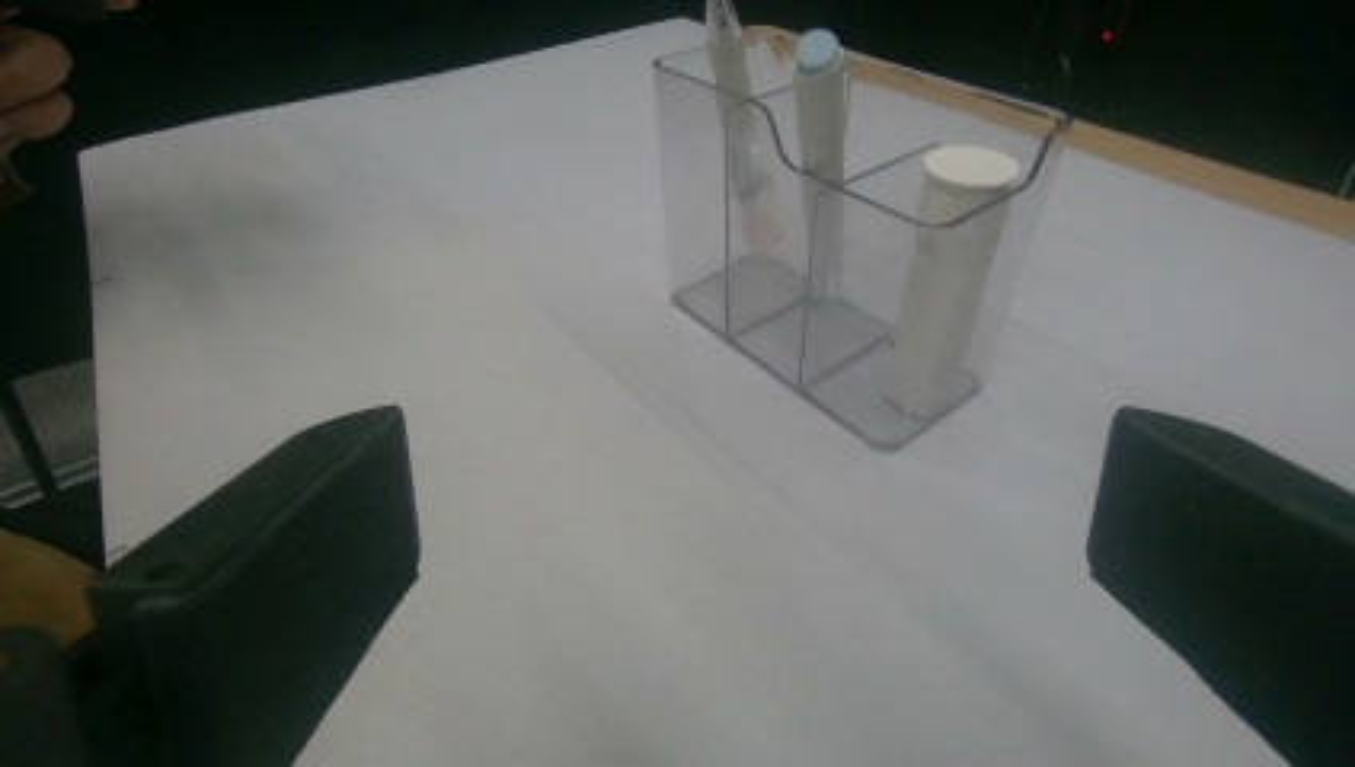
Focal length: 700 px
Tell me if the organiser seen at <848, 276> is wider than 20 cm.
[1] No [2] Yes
[1] No
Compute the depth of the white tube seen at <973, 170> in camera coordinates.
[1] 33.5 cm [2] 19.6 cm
[2] 19.6 cm
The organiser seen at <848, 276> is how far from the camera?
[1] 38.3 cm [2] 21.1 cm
[2] 21.1 cm
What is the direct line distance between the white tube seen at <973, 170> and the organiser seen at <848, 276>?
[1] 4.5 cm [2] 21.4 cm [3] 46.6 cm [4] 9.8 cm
[1] 4.5 cm
